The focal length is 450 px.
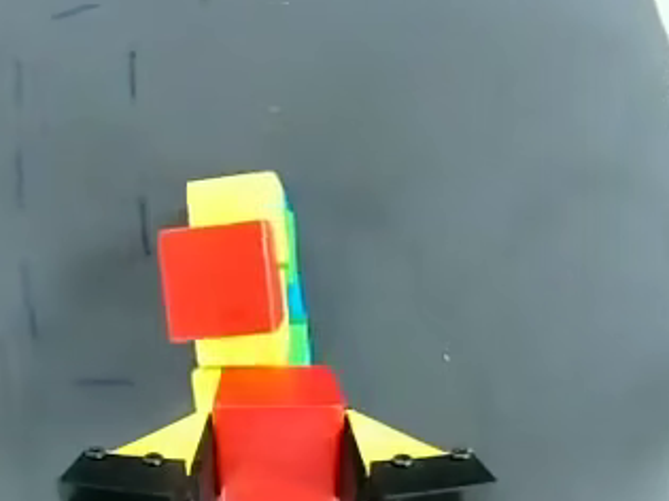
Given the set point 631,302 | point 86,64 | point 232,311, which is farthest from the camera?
point 631,302

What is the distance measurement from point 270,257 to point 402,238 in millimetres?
129

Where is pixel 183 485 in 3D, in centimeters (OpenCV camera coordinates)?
(-2.6, 4.3, 7.0)

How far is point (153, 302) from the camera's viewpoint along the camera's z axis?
9.01 inches

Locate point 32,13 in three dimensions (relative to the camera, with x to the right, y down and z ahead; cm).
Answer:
(-19.7, -16.2, 21.9)

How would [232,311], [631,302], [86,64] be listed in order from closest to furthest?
[232,311] → [86,64] → [631,302]

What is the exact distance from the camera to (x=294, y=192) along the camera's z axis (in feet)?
0.76

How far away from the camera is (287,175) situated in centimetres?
23.2

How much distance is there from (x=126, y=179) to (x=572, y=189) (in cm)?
26.1

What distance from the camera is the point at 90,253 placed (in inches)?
8.89

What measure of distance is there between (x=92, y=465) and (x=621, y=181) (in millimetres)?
305

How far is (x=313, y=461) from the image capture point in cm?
9.9

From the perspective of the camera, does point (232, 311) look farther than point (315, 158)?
No

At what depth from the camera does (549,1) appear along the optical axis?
24.0cm

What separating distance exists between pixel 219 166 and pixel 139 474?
0.18 m

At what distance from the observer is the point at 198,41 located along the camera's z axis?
22.7 centimetres

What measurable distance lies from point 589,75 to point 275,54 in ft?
0.66

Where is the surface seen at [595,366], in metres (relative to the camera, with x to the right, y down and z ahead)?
(0.171, 0.073, 0.247)

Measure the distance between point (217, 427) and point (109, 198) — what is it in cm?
17.7

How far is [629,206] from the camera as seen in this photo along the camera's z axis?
246 millimetres

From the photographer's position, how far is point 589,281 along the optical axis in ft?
0.80

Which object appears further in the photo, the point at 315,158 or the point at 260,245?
the point at 315,158
